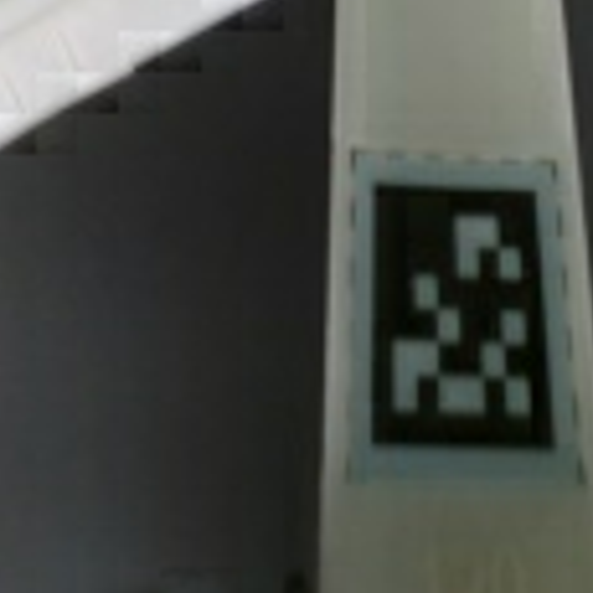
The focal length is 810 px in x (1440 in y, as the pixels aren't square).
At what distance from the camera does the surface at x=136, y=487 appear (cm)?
43
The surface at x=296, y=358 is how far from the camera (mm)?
402
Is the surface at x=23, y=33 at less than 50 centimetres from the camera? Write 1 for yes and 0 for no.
1
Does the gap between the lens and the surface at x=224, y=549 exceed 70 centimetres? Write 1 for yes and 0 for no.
0
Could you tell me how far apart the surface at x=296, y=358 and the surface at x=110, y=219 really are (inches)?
4
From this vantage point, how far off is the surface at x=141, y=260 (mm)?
360
